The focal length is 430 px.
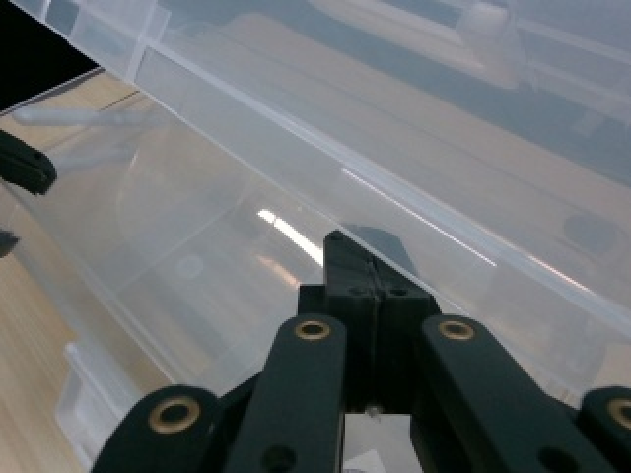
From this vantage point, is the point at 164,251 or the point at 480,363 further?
the point at 164,251

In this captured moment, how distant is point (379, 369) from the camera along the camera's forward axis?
3.30 inches

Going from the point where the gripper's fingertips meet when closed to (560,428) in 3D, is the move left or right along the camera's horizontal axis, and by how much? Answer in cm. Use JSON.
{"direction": "right", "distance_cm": 2.0}

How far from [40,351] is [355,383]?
1.011 ft

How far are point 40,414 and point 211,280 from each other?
140mm

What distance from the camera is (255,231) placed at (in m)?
0.352

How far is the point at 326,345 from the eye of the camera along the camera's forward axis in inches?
2.76

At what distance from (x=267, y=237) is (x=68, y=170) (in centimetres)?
17.1

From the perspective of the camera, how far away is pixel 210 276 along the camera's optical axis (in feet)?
1.102

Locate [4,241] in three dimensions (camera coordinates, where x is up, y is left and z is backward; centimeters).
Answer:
(-0.2, 12.8, -17.8)

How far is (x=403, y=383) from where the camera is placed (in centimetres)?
8.4

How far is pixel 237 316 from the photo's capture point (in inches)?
12.58

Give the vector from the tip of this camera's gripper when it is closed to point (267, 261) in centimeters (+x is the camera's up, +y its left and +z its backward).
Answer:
(-1.3, 4.8, -22.8)

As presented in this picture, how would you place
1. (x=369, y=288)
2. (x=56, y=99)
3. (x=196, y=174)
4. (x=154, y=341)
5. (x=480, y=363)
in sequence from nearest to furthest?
(x=480, y=363) < (x=369, y=288) < (x=154, y=341) < (x=196, y=174) < (x=56, y=99)

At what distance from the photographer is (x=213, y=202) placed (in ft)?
1.198

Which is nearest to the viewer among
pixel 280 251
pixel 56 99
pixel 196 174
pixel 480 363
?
pixel 480 363

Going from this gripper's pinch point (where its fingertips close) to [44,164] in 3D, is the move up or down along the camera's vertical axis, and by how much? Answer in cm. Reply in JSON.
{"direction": "up", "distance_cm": 4.0}

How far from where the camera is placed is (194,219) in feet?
1.178

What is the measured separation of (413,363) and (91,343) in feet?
0.583

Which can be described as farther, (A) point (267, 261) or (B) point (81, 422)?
(A) point (267, 261)

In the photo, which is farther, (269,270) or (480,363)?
(269,270)

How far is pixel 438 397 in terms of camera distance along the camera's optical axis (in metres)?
0.067

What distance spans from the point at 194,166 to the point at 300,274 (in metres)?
0.139

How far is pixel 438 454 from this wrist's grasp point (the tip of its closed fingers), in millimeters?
52

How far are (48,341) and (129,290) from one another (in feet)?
0.211

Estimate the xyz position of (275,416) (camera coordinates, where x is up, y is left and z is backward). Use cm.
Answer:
(-2.3, 0.5, -5.4)

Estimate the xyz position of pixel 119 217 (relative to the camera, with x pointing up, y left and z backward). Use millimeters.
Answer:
(16, 166, -363)
